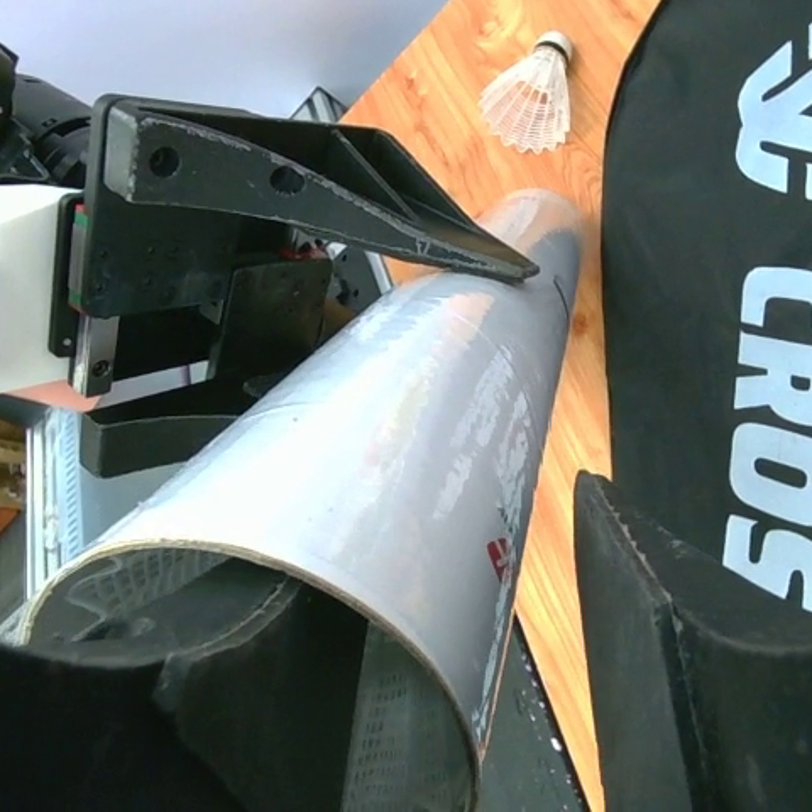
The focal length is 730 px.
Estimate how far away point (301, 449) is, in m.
0.11
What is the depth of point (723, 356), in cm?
38.2
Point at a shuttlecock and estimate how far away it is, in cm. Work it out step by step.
Position in the image: (526, 97)
Edges: (512, 66), (569, 128)
Apparent size = sqrt((569 - 512)^2 + (128 - 66)^2) = 84 px
Real size ≈ 5.5 cm
Distance from the camera = focal length * real size / apparent size = 730 * 5.5 / 84 = 47.8 cm
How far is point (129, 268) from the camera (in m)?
0.20
